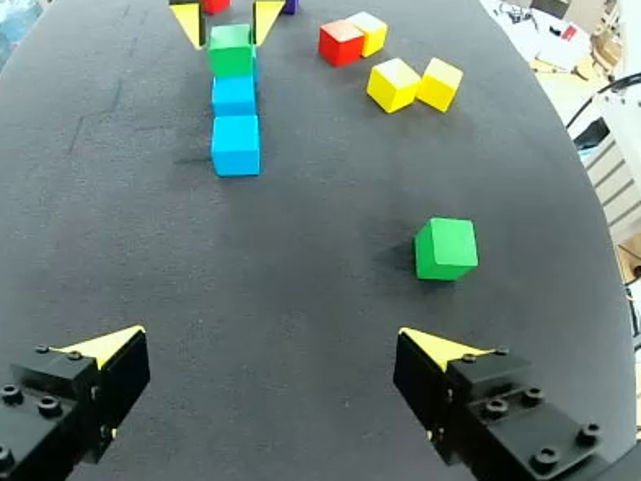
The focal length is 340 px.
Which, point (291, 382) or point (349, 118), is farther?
point (349, 118)

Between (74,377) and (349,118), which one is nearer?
(74,377)

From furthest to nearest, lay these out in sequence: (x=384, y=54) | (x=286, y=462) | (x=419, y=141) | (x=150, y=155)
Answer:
(x=384, y=54) → (x=419, y=141) → (x=150, y=155) → (x=286, y=462)

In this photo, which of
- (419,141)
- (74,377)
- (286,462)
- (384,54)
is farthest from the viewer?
(384,54)

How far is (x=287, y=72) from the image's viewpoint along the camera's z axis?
0.278 metres

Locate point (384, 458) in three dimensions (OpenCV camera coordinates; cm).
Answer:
(4.3, 13.3, 17.6)

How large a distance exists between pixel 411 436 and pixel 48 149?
0.359 metres

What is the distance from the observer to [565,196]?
0.861ft

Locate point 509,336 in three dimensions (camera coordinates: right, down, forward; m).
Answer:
(0.135, 0.070, 0.211)

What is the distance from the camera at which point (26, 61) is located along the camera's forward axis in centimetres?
26.6

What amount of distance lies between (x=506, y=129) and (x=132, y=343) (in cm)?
33.4

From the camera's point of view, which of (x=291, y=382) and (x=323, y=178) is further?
(x=323, y=178)

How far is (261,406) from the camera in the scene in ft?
0.594

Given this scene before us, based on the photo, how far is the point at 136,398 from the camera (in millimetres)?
90

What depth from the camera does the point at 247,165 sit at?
0.223m

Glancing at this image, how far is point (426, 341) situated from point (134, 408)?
0.172m

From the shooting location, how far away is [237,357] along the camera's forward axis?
19.0 cm

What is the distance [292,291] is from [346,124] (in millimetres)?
139

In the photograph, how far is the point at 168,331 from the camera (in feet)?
0.622

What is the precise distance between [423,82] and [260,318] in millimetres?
229

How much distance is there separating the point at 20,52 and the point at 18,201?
27.1 cm

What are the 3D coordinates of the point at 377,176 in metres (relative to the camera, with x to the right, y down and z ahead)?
(0.042, -0.046, 0.246)

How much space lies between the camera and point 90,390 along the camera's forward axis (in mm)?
63
